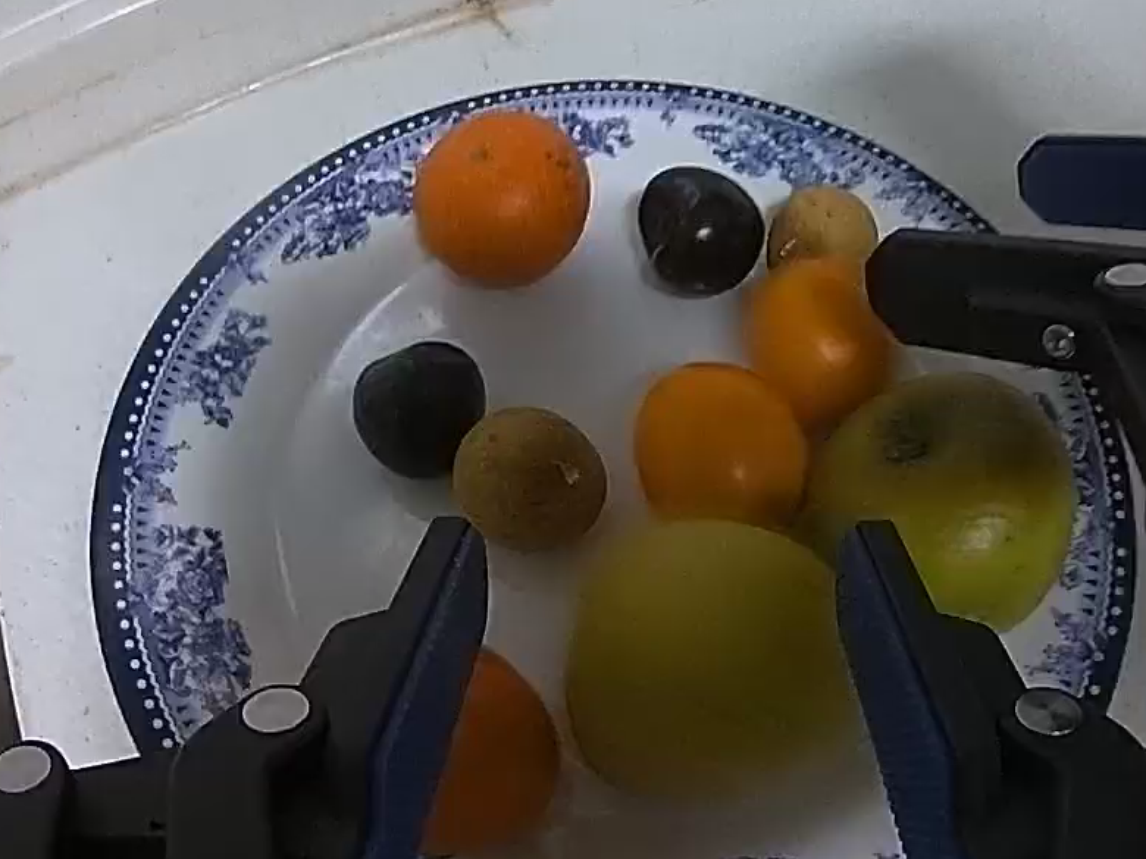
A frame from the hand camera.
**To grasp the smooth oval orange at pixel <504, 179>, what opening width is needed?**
1.6 inches

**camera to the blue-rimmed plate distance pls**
6.6 inches

